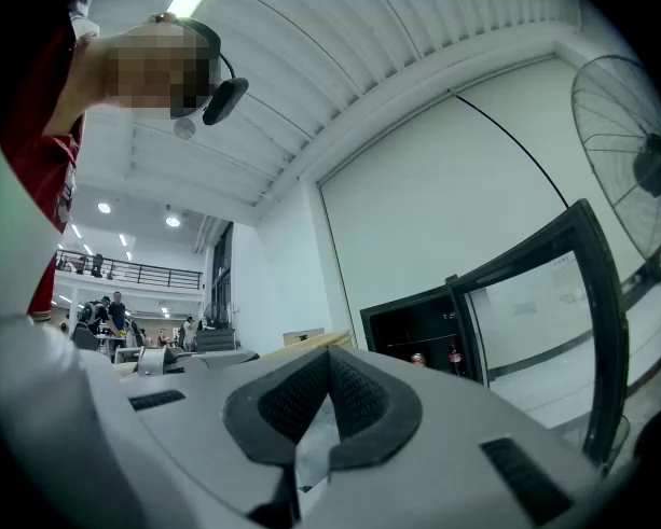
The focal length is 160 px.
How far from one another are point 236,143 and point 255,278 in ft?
5.972

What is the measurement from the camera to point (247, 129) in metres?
1.420

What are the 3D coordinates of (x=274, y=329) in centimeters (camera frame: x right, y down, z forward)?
(-65.2, 75.6, 176.1)

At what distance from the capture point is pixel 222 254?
4.646m

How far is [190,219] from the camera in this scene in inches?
177.77

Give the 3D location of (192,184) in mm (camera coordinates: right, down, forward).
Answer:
(-2020, -1176, 1808)

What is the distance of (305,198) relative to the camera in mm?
1763

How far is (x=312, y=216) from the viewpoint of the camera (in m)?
1.640

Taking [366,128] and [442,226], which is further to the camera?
[366,128]

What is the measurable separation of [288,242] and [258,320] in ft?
3.766

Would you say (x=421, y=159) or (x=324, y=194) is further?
(x=324, y=194)

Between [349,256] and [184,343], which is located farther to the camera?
[184,343]

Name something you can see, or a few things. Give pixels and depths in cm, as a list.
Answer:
- fridge [424,337]: 59.1 cm

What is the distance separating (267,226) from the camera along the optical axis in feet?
7.352

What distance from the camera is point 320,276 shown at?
1414 millimetres

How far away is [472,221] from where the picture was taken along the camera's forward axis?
91.0cm

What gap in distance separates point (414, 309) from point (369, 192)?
4.197 feet

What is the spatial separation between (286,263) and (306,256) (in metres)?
0.341
